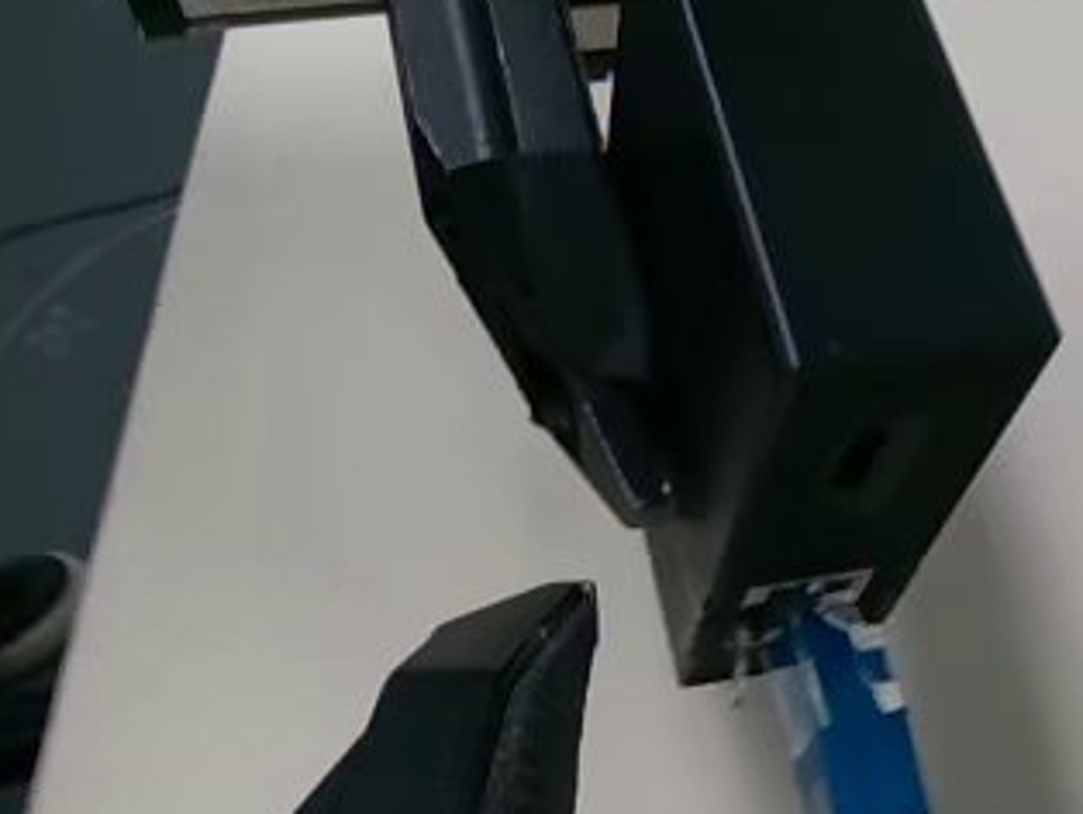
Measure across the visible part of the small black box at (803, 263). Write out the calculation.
Real size ≈ 3.1 cm
Edges: (647, 279), (1018, 242)
Apparent size = √((1018 − 647)² + (279 − 242)²) = 373 px
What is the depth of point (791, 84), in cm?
10.5
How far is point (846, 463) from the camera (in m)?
0.11
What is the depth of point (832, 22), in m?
0.11
